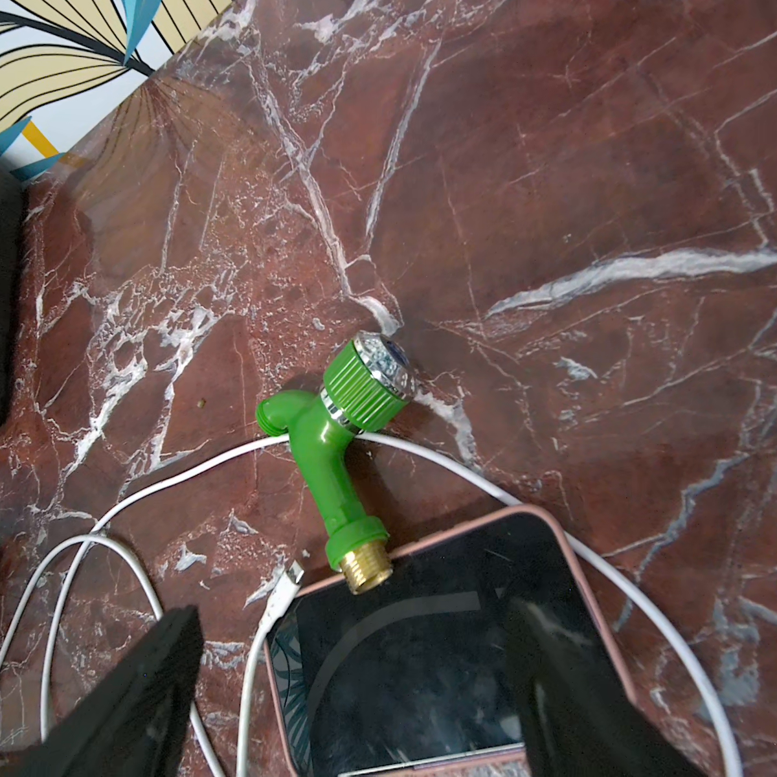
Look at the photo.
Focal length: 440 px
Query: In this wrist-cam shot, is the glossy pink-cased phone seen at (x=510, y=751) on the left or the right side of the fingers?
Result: right
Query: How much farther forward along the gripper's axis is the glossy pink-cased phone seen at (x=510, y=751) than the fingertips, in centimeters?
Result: 2.5
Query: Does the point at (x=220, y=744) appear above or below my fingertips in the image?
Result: below
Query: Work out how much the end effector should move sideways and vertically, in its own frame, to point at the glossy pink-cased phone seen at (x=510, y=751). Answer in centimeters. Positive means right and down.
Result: 5.8, 9.7
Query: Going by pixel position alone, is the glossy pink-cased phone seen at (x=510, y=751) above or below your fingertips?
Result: below
